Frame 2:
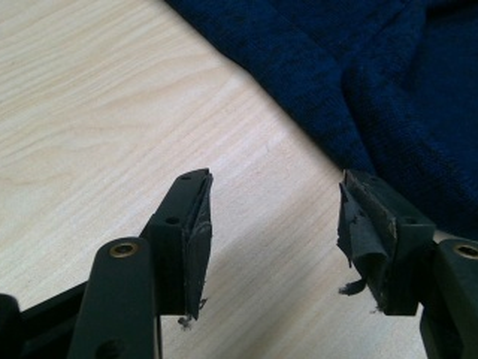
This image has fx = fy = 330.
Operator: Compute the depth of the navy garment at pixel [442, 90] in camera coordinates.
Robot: 16.4 cm
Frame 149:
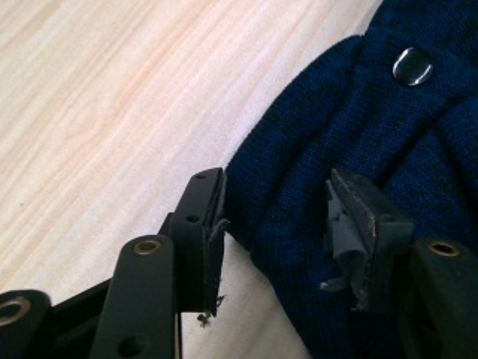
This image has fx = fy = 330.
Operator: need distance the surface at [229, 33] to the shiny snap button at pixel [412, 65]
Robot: 8.1 cm
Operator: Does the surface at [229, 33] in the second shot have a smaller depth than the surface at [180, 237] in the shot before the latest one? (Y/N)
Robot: N
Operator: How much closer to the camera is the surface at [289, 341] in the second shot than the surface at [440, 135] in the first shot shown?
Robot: 4.0 cm
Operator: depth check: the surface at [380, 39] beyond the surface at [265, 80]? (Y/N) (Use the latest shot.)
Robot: N
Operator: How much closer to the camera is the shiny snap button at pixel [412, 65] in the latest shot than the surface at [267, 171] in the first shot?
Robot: 3.7 cm
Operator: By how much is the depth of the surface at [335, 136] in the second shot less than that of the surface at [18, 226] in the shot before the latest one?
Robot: 2.4 cm
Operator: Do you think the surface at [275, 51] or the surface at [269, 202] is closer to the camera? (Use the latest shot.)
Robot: the surface at [269, 202]
